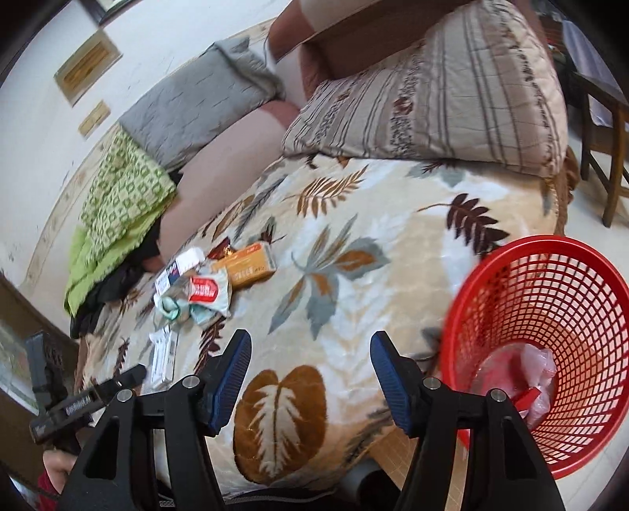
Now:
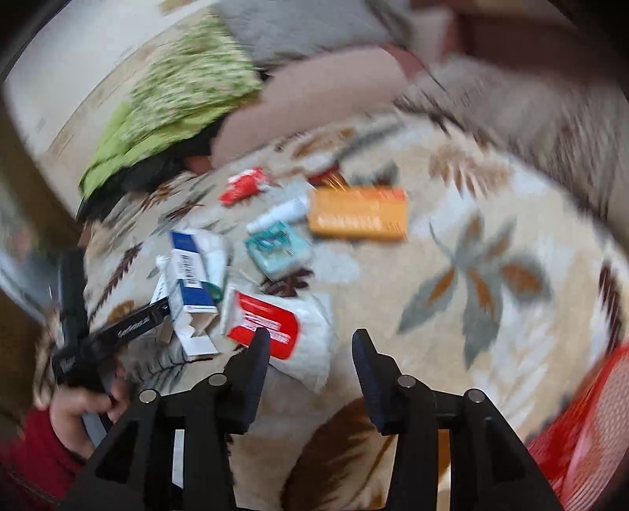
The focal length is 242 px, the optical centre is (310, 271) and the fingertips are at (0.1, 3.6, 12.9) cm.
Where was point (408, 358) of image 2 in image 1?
[276, 345]
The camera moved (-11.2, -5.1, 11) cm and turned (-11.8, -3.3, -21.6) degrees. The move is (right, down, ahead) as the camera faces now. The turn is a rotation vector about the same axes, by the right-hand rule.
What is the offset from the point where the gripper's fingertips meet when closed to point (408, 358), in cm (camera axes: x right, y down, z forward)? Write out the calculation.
In image 1: (276, 345)
Lens distortion: too large to triangulate
Estimated depth ~ 15.9 cm
Right of the camera ~ 7.2 cm
Down from the camera ~ 6.4 cm
Offset = (right, down, depth) - fingertips = (7.2, 6.4, 15.9) - (0.1, 3.6, 12.9) = (7.1, 2.8, 3.0) cm
Would the fingertips close on that exact spot? no
